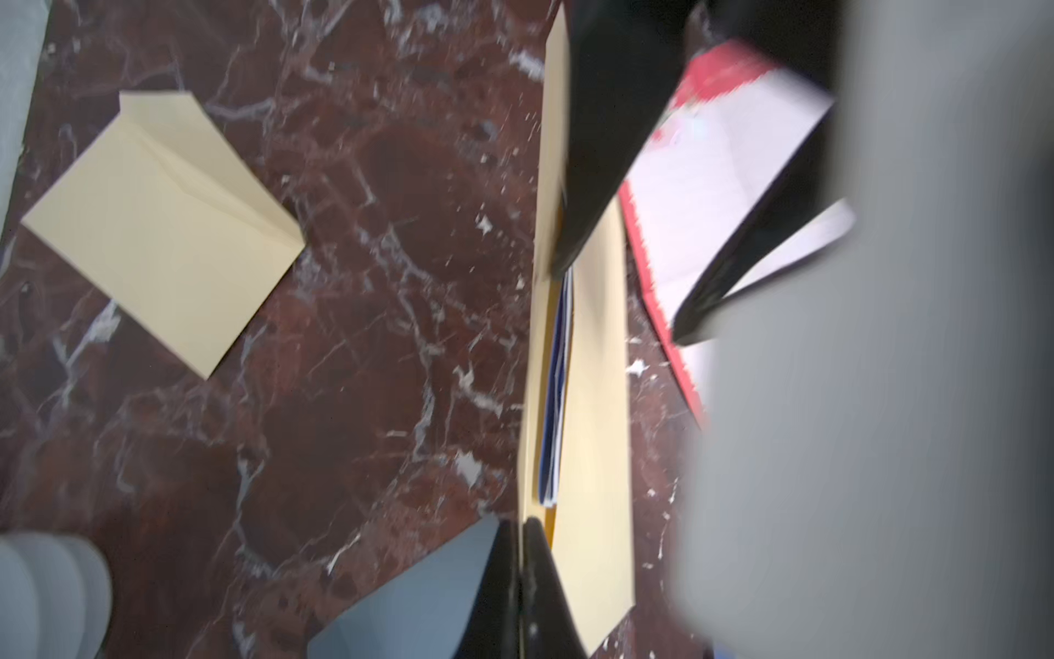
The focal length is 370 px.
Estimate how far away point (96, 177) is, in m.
0.304
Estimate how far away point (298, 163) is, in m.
0.295
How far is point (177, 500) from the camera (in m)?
0.244
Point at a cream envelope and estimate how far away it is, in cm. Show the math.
Pixel: (159, 213)
Edges: (111, 296), (235, 152)
Apparent span = √((235 − 111)² + (296 − 152)²) = 190 px
Actual span ≈ 14.4 cm
Depth = focal length × actual span / apparent span = 370 × 14.4 / 190 = 28.0 cm
